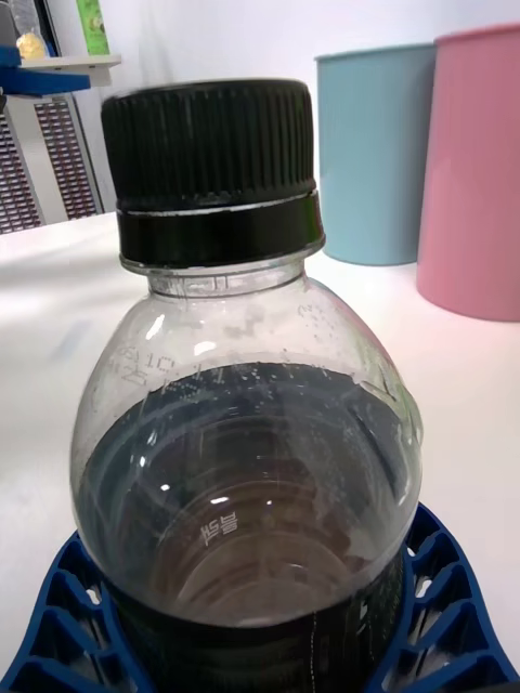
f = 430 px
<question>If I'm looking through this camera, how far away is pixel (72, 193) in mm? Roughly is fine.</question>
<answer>3091mm</answer>
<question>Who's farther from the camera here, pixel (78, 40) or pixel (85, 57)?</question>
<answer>Pixel (78, 40)</answer>
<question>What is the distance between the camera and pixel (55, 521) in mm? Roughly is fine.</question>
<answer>237mm</answer>
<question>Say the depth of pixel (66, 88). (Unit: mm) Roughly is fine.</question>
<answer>433mm</answer>
